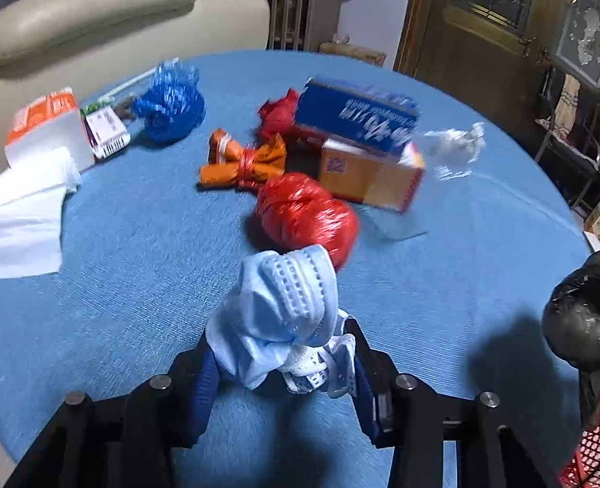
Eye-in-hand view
Q: Say the depth of the crumpled light-blue face mask at (285, 297).
A: Around 3.3 inches.
Q: how far between the tissue pack at (46, 124) and the blue tablecloth at (113, 306)
A: About 7.5 inches, straight-line.
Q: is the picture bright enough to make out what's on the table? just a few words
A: yes, it's well lit
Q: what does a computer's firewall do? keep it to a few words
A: filters network traffic
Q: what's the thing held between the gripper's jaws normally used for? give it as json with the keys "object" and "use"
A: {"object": "face mask", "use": "covering the nose and mouth"}
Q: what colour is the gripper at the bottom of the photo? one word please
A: black
